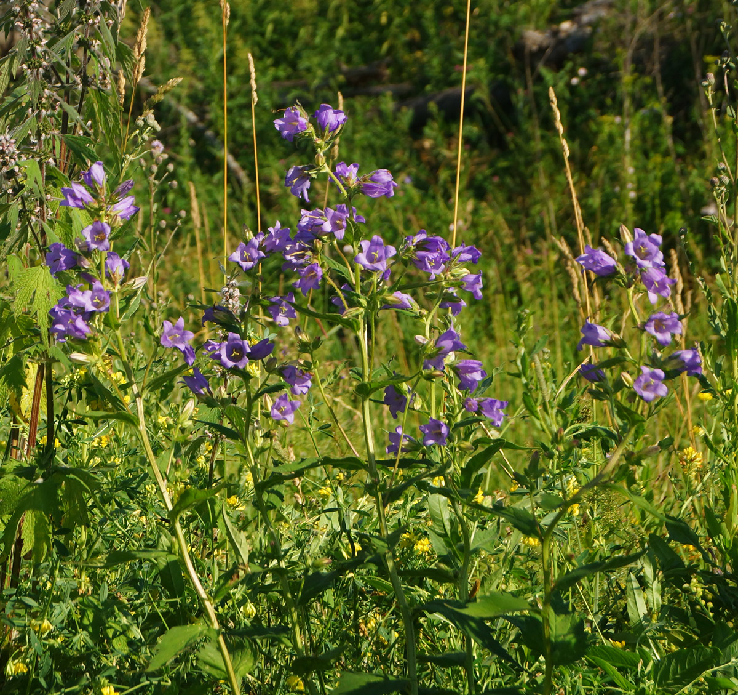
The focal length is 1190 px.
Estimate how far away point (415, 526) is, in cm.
148.1
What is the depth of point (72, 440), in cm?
154.0
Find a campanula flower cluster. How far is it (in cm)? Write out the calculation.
Position in the image: (347, 296)
Edge pixels: (246, 234), (503, 405)
Size in pixels = sqrt((503 - 246)^2 + (405 - 234)^2) = 309 px
Physical size ≈ 32.0 cm
Depth = focal length * physical size / size in pixels = 1190 * 32.0 / 309 = 123.2 cm
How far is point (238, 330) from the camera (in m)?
1.21
